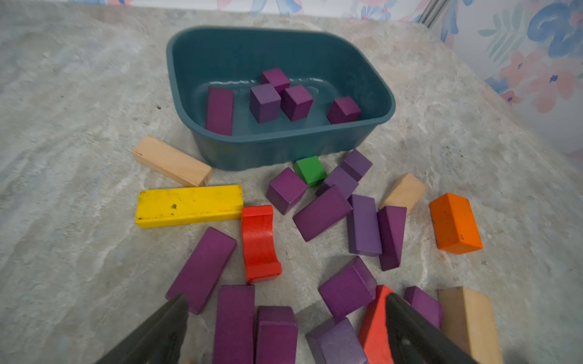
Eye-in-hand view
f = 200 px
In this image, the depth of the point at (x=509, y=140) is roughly 15 inches.
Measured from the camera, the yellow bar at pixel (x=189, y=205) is 7 inches away.
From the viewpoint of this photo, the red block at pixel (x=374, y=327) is 7 inches away.
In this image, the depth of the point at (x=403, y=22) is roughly 21 inches.
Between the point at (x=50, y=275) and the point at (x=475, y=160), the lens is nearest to the point at (x=50, y=275).
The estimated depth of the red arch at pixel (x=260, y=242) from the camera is 7 inches.
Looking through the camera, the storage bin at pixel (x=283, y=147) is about 8 inches away.
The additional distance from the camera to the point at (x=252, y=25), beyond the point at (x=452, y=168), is 3 inches.
